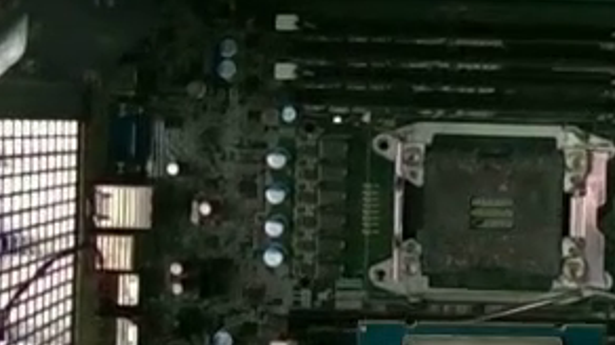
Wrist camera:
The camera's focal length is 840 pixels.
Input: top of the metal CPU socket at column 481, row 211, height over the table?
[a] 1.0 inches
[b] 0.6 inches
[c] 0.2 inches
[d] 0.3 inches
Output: [a]
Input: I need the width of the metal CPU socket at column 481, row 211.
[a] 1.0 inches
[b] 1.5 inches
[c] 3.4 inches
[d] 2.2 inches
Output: [c]
